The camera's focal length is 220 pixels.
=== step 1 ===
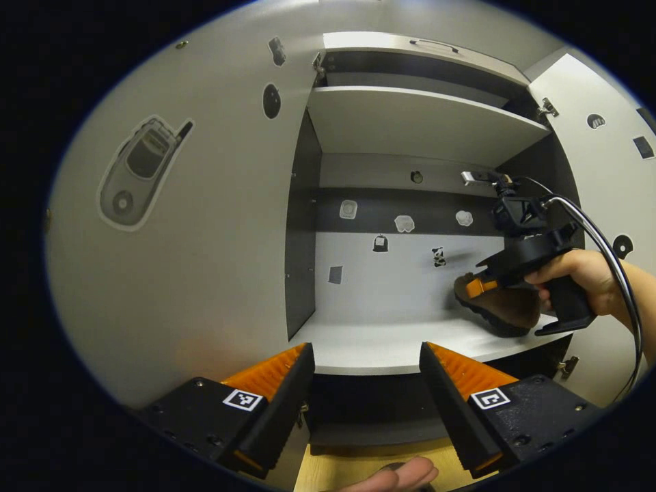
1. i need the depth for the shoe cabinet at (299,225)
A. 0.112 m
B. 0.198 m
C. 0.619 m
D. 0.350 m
D
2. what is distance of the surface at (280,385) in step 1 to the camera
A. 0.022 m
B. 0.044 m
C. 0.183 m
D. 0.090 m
D
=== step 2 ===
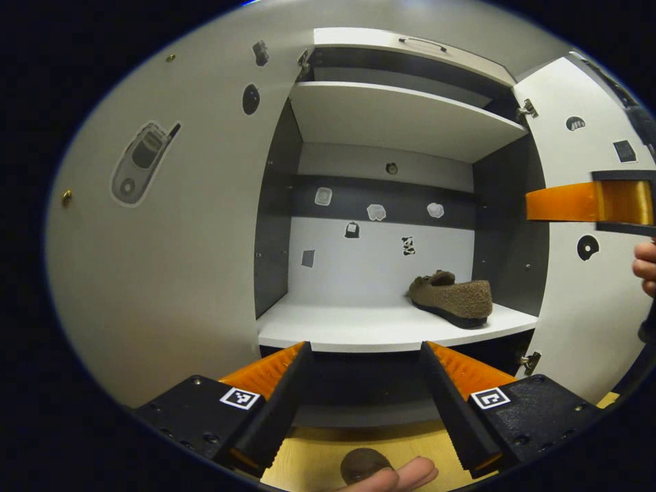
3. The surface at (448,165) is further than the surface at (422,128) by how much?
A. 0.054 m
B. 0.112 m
B
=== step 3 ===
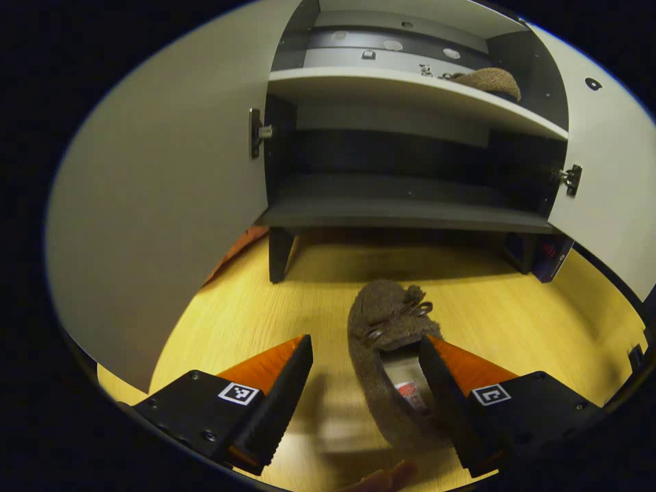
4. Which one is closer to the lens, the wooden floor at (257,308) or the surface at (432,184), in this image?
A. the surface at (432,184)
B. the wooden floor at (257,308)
B
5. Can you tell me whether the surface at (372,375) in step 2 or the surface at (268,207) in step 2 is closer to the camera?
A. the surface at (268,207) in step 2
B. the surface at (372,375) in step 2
A
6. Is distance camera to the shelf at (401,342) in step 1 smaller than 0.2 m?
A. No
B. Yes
A
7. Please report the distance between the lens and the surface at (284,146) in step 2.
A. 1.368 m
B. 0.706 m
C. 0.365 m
C
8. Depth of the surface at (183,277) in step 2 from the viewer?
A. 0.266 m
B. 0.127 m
B
